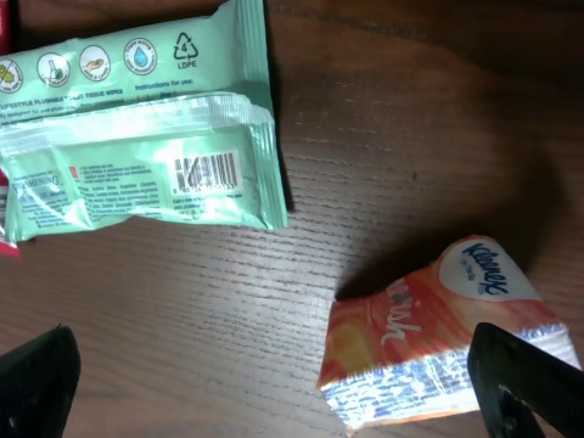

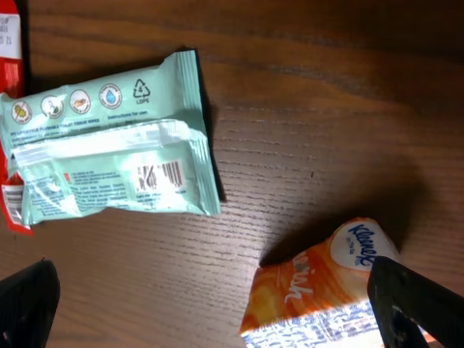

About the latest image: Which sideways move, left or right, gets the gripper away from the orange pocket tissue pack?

left

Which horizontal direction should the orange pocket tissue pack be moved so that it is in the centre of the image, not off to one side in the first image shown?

left

